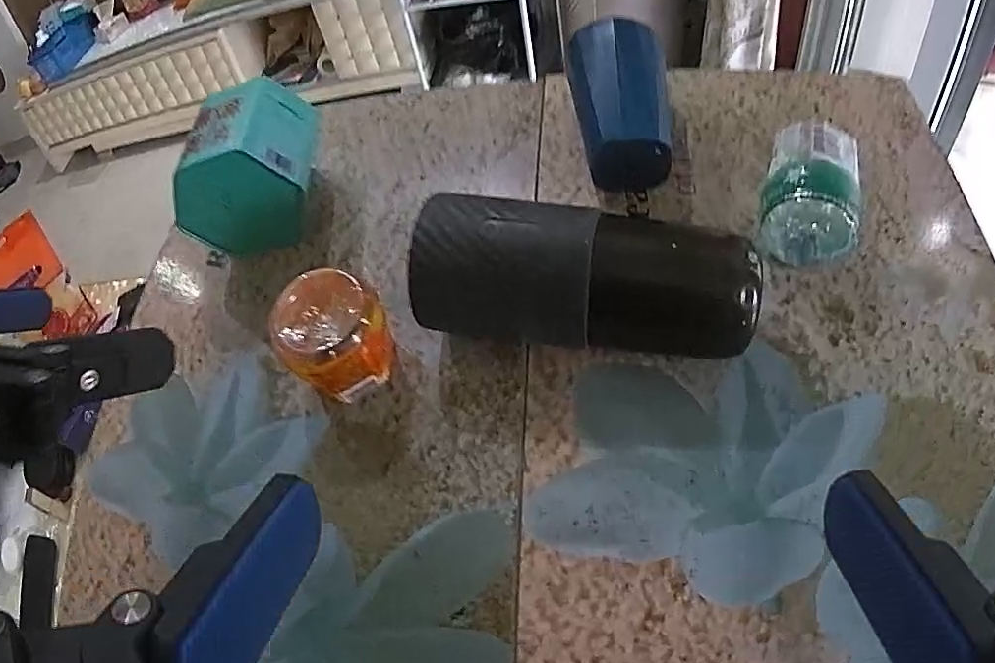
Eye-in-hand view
**Question:** will need to grip the dark blue cup at (x=615, y=54), how wide is it
[A] 6 cm
[B] 4 cm
[C] 10 cm
**Answer:** [A]

